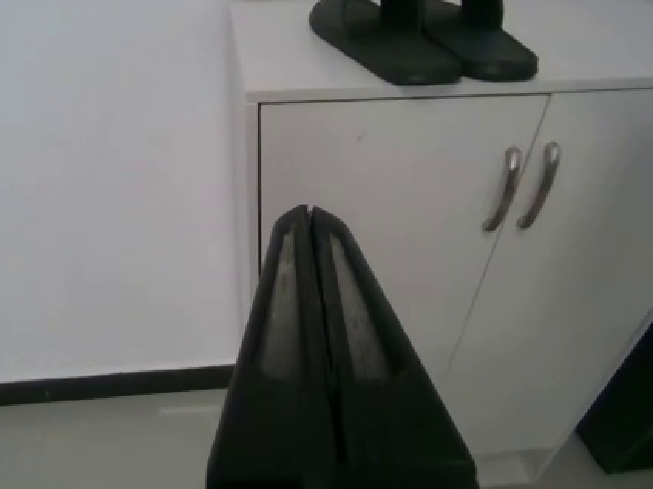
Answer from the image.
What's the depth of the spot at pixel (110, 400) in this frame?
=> It's about 0.707 m away.
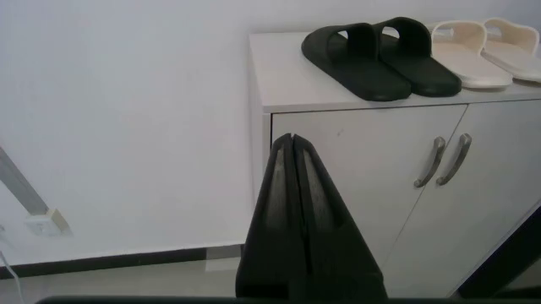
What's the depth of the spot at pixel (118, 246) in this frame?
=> It's about 0.627 m away.
